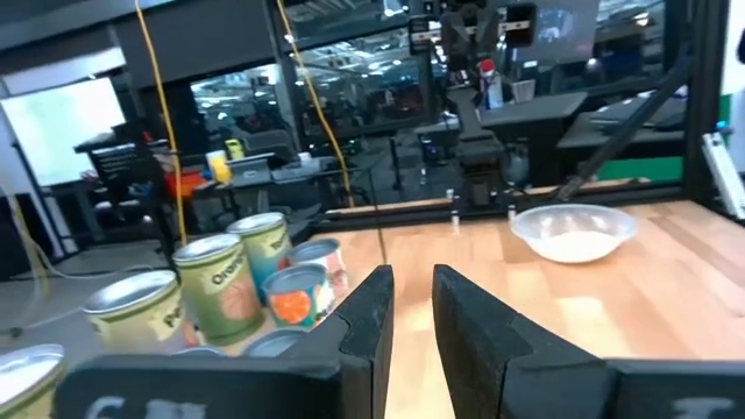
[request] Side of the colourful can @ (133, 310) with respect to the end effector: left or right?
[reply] left
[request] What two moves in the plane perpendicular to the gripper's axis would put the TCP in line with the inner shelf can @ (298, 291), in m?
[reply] left: 0.082 and down: 0.130
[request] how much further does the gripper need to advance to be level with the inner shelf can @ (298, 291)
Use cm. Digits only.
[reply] 20.5
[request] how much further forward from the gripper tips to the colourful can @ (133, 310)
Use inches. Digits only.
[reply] 5.7
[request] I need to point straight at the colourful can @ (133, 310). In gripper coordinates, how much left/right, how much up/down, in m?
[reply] left: 0.196 and down: 0.111
